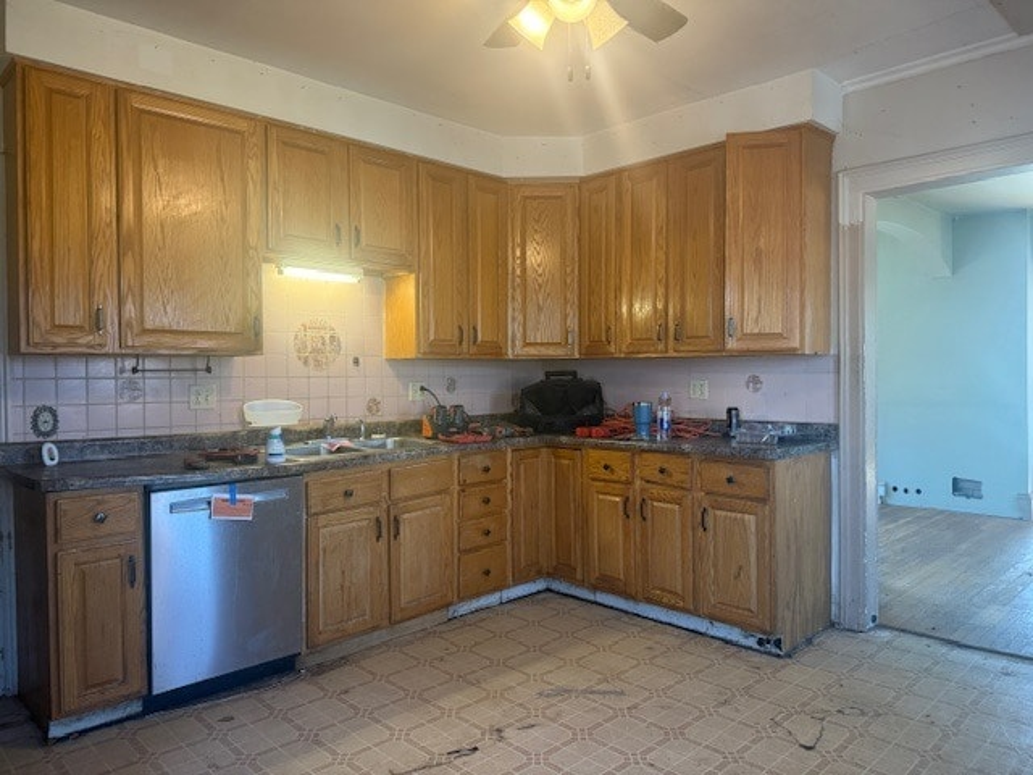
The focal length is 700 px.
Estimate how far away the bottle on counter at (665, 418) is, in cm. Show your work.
Edges: (664, 391), (664, 440)
True size ≈ 27.2 cm
Apparent size = 440 − 391 = 49 px
Distance = focal length × true size / apparent size = 700 × 27.2 / 49 = 388.6 cm
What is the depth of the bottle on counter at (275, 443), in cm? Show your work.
Edges: (276, 427), (276, 464)
True size ≈ 15.6 cm
Apparent size = 464 − 427 = 37 px
Distance = focal length × true size / apparent size = 700 × 15.6 / 37 = 295.1 cm
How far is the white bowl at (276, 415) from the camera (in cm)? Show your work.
Edges: (242, 413), (303, 413)
True size ≈ 29.4 cm
Apparent size = 303 − 242 = 61 px
Distance = focal length × true size / apparent size = 700 × 29.4 / 61 = 337.4 cm
